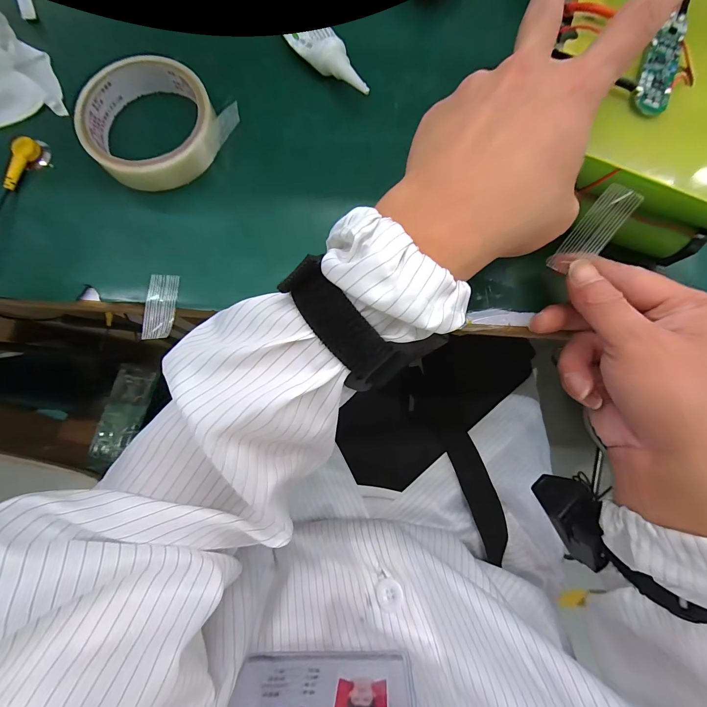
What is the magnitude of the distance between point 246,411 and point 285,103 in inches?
9.78

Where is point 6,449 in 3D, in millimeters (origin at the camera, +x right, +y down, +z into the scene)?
(-834, 230, 762)

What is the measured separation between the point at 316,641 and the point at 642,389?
0.822ft

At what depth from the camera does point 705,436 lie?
5.90 inches

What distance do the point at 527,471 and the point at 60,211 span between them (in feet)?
1.566

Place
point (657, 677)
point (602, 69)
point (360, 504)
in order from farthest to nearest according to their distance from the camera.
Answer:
point (360, 504), point (657, 677), point (602, 69)

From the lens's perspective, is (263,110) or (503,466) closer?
(263,110)

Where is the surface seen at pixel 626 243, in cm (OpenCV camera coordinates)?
(19.3, -7.8, 22.4)

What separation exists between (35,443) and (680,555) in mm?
1204

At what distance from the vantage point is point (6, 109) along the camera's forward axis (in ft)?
0.771

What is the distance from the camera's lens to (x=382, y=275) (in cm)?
12.5

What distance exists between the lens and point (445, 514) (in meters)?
0.315

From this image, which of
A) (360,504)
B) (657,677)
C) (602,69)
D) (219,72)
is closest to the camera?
(602,69)

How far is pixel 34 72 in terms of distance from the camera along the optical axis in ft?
0.780

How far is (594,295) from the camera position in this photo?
0.592ft

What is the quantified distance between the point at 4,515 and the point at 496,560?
0.343 meters

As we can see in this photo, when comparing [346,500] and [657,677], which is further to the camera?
[346,500]

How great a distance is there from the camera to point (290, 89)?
0.813 feet

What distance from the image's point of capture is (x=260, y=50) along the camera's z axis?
0.251 m

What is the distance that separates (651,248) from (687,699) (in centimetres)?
27.6

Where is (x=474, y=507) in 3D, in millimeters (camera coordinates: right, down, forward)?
(119, 152, 313)

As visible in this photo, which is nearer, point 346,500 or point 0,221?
point 0,221

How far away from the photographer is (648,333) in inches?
6.20
